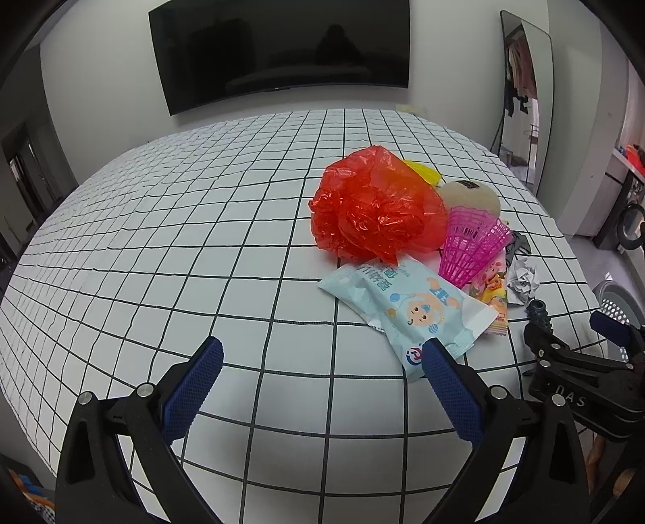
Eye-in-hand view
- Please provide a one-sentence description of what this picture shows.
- A black robotic gripper with blue pads faces a white surface with a black grid pattern, on which a crumpled red bag, a pale blue packet, a pink perforated basket and other small items are gathered, with a television on the wall behind.
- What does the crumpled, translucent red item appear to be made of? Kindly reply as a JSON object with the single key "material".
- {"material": "plastic"}
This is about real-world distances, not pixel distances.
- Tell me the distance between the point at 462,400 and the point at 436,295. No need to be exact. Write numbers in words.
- Eight centimetres.
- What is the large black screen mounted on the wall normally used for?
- It is normally used for watching video programmes.
